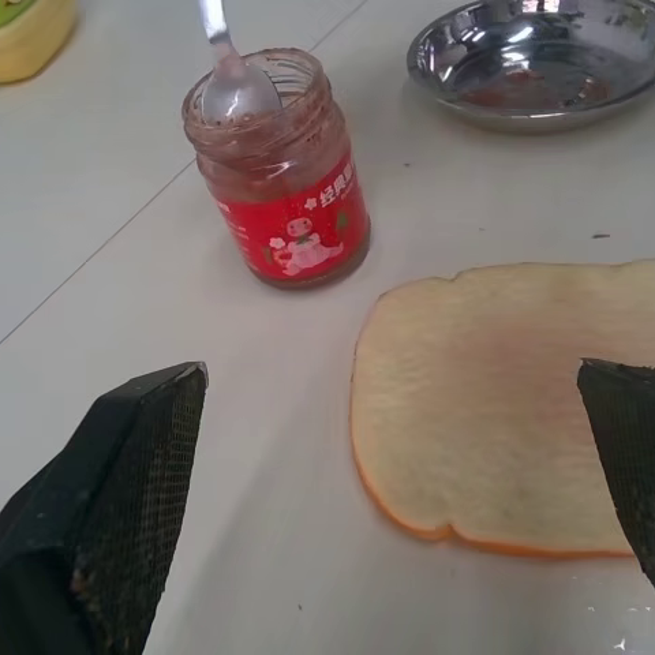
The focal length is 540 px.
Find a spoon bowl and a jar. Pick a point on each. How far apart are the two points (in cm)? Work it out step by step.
Spoon bowl: pixel (240, 85), depth ≈ 19.7 cm
Jar: pixel (280, 171), depth ≈ 18.9 cm
Difference across the image ≈ 3.8 cm
Depth difference = 19.7 − 18.9 = 0.8 cm
Distance = √(difference across the image² + depth difference²) = √(3.8² + 0.8²) = 3.9 cm
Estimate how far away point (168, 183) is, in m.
0.308
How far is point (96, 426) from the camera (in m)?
0.071
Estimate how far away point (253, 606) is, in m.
0.159
